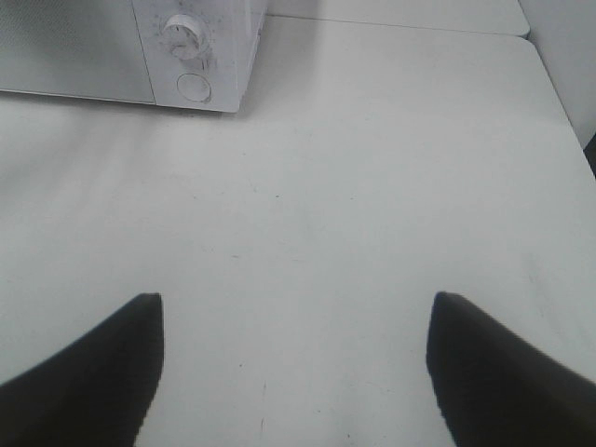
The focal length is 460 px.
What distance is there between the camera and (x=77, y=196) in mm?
455

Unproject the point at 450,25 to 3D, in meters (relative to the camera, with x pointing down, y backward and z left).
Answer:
(-0.267, -0.697, -0.226)

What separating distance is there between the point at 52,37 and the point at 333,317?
1.261 feet

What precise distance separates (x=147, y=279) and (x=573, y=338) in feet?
1.18

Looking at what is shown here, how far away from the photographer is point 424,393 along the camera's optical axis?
0.35m

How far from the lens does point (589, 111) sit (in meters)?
0.55

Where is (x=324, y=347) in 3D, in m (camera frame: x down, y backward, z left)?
(0.113, -0.372, -0.021)

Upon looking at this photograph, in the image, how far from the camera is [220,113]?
543mm

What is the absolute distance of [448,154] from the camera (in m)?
0.52

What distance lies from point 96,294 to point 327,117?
312 mm

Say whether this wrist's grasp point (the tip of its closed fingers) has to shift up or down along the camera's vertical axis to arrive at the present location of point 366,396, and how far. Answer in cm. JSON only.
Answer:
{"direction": "down", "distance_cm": 11.2}

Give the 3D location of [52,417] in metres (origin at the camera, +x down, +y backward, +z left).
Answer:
(0.030, -0.066, 0.035)

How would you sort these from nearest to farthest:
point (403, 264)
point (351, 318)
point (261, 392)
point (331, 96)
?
point (261, 392) → point (351, 318) → point (403, 264) → point (331, 96)

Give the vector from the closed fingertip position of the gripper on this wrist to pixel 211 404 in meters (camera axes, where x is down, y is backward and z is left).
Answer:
(0.114, -0.221, 0.063)

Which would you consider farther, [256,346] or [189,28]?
[189,28]

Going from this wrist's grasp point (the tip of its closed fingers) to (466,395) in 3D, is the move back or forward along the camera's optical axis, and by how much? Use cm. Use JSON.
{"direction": "back", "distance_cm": 2.0}

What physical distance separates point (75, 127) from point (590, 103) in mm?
585

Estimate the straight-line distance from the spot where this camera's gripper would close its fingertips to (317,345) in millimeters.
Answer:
265

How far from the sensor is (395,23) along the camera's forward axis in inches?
27.23

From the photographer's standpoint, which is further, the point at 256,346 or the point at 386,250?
the point at 386,250

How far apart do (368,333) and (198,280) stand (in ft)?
0.49

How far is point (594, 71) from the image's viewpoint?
530 mm

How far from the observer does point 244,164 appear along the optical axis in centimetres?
49.4

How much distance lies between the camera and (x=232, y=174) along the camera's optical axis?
1.586 ft

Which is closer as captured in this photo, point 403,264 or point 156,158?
point 403,264

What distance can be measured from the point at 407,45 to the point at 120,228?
458 millimetres

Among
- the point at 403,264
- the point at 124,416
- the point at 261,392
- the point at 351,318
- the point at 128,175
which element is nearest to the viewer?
the point at 124,416
